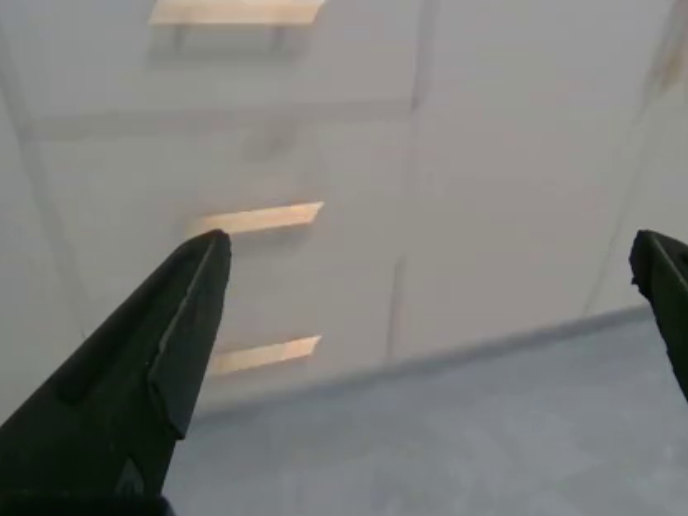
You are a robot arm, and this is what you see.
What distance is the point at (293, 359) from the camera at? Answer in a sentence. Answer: Looking through the camera, the point at (293, 359) is about 83.5 centimetres away.
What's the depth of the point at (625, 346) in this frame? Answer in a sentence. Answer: Along the camera's viewing axis, the point at (625, 346) is 110.5 centimetres out.
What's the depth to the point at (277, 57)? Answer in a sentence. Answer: The range from the camera to the point at (277, 57) is 56.9 centimetres.
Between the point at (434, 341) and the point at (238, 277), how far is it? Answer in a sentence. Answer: The distance of the point at (238, 277) from the point at (434, 341) is about 37.8 centimetres.
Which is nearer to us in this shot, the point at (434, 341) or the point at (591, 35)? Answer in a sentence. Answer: Between the point at (434, 341) and the point at (591, 35), the one that comes first in depth is the point at (591, 35).
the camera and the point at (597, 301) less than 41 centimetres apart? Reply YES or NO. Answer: NO.
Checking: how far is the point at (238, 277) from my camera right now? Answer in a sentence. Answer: The distance between the lens and the point at (238, 277) is 71.2 centimetres.
